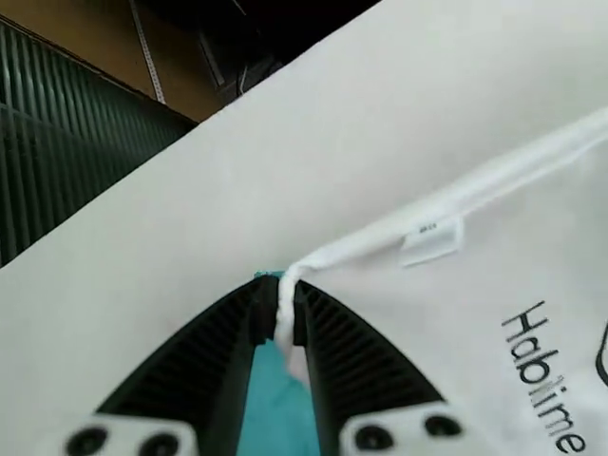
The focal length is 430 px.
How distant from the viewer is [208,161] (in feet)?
1.13

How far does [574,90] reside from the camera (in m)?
0.25

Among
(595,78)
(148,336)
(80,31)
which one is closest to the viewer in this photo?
(595,78)

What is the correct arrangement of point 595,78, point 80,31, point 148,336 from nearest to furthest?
1. point 595,78
2. point 148,336
3. point 80,31

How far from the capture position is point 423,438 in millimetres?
72

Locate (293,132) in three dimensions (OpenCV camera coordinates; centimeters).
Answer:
(-0.1, -6.7, 32.0)

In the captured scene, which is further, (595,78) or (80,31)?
(80,31)

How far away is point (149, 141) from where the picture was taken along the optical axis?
0.94m

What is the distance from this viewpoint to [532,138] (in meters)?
0.26

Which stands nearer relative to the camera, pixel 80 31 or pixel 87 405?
pixel 87 405

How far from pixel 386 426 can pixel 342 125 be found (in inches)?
10.00

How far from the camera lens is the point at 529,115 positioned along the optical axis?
0.26m

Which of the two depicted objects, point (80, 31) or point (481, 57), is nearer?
point (481, 57)

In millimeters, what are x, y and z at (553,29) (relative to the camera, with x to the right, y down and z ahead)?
(158, -117, 263)

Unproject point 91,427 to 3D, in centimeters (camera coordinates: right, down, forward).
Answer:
(-3.4, 3.4, 7.2)

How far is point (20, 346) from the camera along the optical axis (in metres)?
0.40

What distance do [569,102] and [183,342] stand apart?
26.1cm

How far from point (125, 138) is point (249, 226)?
0.66 meters

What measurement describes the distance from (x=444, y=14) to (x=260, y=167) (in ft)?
0.54

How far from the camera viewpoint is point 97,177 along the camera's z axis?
79.1 centimetres

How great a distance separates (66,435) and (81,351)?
336 millimetres

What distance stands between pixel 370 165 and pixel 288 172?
0.06 m

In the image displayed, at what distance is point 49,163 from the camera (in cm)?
71.2
